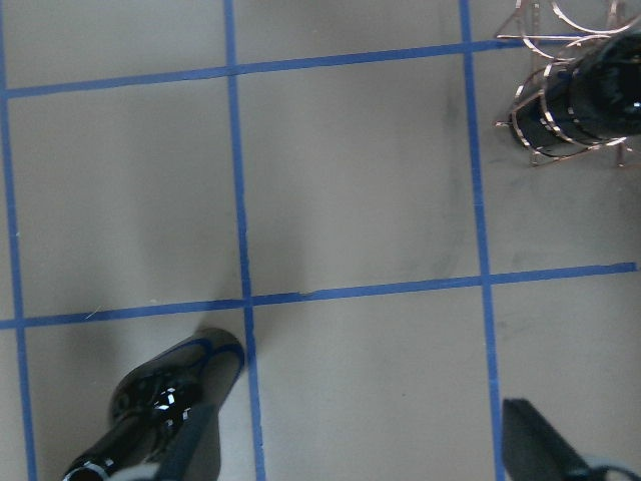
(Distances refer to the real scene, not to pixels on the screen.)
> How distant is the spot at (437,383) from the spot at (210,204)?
My estimate is 295 mm.
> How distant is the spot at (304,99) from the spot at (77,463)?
My estimate is 365 mm.
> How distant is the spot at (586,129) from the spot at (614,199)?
My estimate is 176 mm.
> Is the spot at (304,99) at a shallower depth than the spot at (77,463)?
no
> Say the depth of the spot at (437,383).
The spot at (437,383) sits about 473 mm away.
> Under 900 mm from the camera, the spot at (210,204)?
yes
